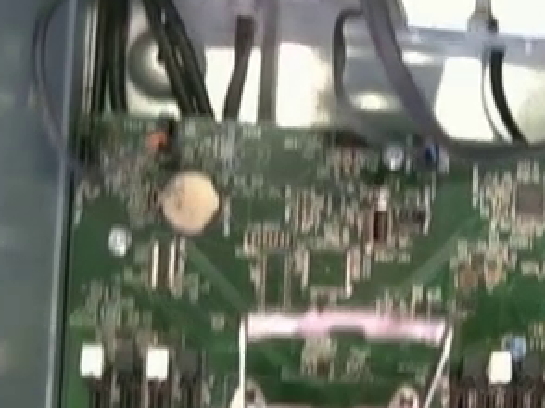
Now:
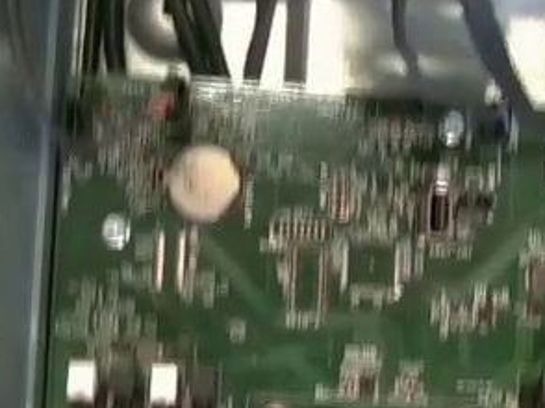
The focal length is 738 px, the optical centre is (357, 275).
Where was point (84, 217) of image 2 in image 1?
[93, 230]
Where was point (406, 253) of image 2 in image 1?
[356, 258]
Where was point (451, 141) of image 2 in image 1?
[393, 167]
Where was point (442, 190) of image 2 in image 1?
[382, 207]
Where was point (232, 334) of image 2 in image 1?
[214, 324]
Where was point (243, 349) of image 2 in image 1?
[222, 337]
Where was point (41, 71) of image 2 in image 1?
[59, 114]
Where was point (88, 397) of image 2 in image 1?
[96, 375]
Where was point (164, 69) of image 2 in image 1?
[157, 108]
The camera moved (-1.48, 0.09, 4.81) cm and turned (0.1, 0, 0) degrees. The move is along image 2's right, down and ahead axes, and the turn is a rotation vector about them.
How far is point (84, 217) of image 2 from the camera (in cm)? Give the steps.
In image 1: (93, 230)
Lens distortion: small
Corrected for the turn = (93, 230) rotated by (-0.1, 0, 0) degrees = (93, 231)
Parallax in y = 231 - 217 = 14 px
Pixels from centre = 231 - 275 = -44 px
Depth = (focal length * move down - pixels from centre * move ahead) / parallax = (738 * 0.09 - (-44) * 4.81) / 14 = (66.42 - (-211.64)) / 14 = 278.06 / 14 = 19.9 cm
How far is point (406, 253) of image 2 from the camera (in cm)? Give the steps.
In image 1: (356, 258)
Lens distortion: small
Corrected for the turn = (356, 258) rotated by (-0.1, 0, 0) degrees = (356, 259)
Parallax in x = 356 - 406 = -50 px
Pixels from centre = 356 - 357 = -1 px
Depth = (focal length * move right - pixels from centre * move ahead) / parallax = (738 * (-1.48) - (-1) * 4.81) / (-50) = (-1092.24 - (-4.81)) / (-50) = -1087.43 / (-50) = 21.7 cm
